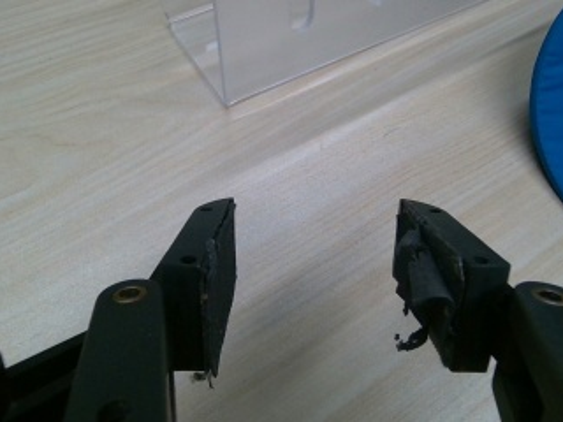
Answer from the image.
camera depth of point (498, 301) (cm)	7
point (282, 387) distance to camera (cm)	12
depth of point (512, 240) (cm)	15
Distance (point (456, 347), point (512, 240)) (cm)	9
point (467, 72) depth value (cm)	19
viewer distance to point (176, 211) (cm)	15
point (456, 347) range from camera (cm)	8
